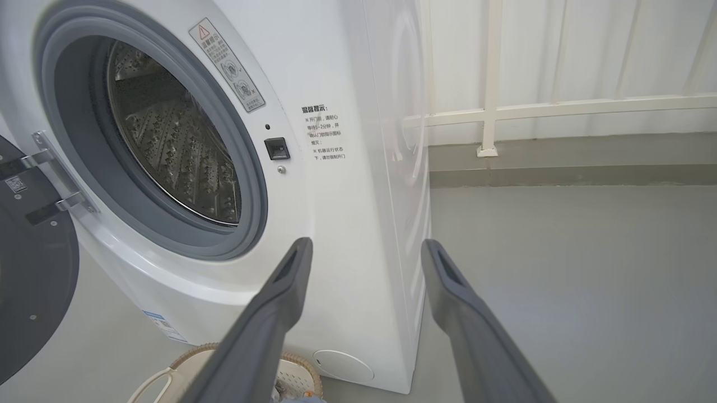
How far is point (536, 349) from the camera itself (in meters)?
0.497

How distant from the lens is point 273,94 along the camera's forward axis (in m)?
0.237

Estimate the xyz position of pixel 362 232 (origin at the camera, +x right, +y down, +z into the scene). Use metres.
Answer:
(0.005, 0.029, 0.273)

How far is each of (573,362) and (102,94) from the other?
86.4 centimetres

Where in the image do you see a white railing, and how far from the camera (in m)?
(492, 106), 0.886 m

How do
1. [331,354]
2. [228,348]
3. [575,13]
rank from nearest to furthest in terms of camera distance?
[228,348], [331,354], [575,13]

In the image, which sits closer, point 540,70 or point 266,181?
point 266,181

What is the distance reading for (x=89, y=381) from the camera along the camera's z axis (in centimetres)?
60.4

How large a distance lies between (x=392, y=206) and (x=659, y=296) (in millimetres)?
638

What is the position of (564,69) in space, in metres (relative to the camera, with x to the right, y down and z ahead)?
(0.645, -0.419, 0.831)

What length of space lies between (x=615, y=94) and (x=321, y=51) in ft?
3.452

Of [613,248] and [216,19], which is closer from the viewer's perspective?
[216,19]

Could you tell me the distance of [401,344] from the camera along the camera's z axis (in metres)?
0.372

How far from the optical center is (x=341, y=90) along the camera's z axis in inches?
7.98

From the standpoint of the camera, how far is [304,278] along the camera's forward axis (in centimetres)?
9.0

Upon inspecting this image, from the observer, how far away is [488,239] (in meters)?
0.764

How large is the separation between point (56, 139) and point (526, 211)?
1054 mm

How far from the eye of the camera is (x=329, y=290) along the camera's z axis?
1.117ft
